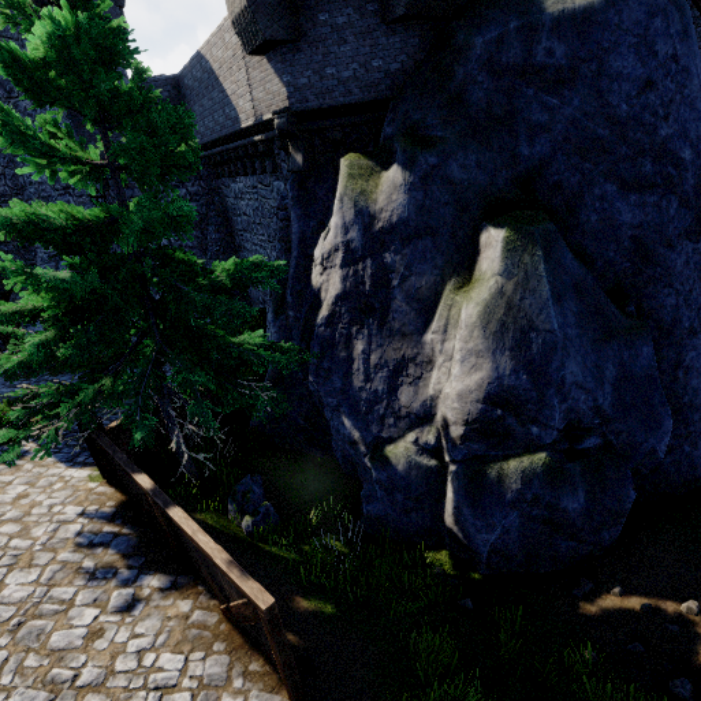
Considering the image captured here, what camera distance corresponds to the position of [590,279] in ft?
26.5

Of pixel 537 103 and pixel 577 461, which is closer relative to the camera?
pixel 577 461

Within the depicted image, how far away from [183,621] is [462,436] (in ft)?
17.7

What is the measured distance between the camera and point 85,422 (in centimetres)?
783

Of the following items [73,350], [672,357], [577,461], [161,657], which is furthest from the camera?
[672,357]

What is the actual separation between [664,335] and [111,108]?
1107 centimetres

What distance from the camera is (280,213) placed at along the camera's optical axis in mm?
13769

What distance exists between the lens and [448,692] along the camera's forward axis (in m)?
5.59

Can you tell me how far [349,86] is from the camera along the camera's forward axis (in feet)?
34.6

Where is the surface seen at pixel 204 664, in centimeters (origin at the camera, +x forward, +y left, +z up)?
(565, 193, -420)

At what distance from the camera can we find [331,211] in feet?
38.6

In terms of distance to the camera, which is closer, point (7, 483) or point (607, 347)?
point (607, 347)

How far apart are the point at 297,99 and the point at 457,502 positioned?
9838mm

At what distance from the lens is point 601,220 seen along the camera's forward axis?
28.5 ft

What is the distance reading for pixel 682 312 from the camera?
28.7 ft

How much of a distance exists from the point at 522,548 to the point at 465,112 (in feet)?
28.6

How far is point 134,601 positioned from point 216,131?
15.3 meters

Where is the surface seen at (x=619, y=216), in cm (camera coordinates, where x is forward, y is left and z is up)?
(867, -544, 266)

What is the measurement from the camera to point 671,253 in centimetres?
870

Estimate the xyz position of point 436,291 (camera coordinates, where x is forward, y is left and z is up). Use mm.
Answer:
(8887, -1781, 1154)

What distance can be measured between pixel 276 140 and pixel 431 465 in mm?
9468

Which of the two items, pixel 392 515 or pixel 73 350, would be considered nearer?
pixel 73 350

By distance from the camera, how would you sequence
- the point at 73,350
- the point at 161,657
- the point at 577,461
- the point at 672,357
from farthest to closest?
1. the point at 672,357
2. the point at 577,461
3. the point at 73,350
4. the point at 161,657
